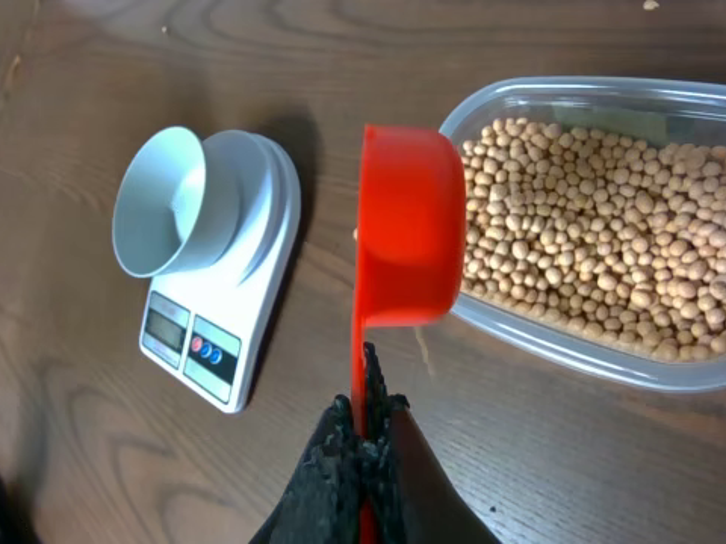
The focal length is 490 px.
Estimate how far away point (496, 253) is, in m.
0.232
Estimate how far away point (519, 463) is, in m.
0.265
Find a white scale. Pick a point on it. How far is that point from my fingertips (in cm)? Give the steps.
Where the fingertips would meet: pixel (349, 449), depth ~ 9.5 cm
White scale: pixel (209, 301), depth ~ 40.9 cm
Forward = object depth - fingertip depth = 40.9 - 9.5 = 31.4 cm
Right of the fingertips ~ -11.7 cm
Down from the fingertips ~ -0.8 cm
Straight-line distance = sqrt(forward**2 + right**2 + down**2) = sqrt(31.4**2 + (-11.7)**2 + (-0.8)**2) = 33.5 cm
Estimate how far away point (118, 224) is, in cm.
40.6
